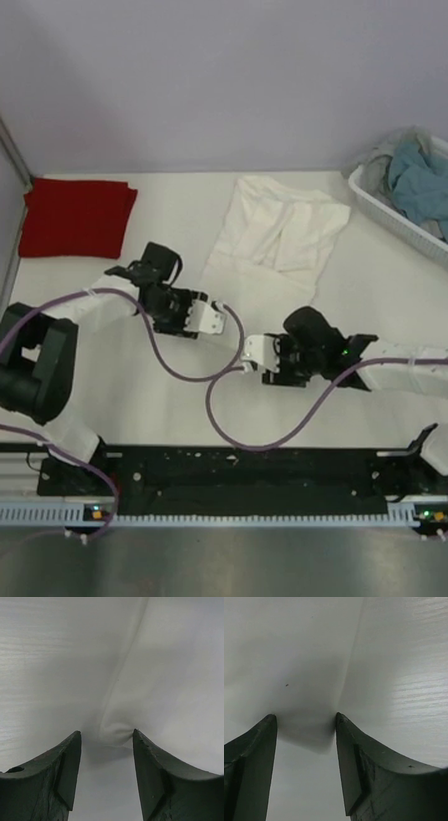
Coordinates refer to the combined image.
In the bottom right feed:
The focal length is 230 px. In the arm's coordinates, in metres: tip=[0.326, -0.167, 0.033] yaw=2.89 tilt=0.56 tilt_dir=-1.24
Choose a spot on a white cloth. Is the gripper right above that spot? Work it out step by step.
White cloth: pixel (310, 734)
Going straight down, the gripper lands at: (312, 710)
Offset right in the picture ≈ -0.002 m
Offset up in the picture ≈ -0.021 m
Picture right, in the arm's axes = (cos(yaw), sin(yaw)) = (cos(2.89), sin(2.89)) = (-0.969, 0.249)
Picture up, in the arm's axes = (-sin(yaw), cos(yaw)) = (-0.249, -0.969)
Move = offset right · picture right + offset up · picture up = -0.002 · (-0.969, 0.249) + (-0.021) · (-0.249, -0.969) = (0.007, 0.020) m
Target = tip + move = (0.326, -0.167) + (0.007, 0.020) = (0.333, -0.147) m
Distance to move = √(0.007² + 0.020²) = 0.021 m
Lined up (within 0.02 m)? 0.021 ≥ 0.02, so no
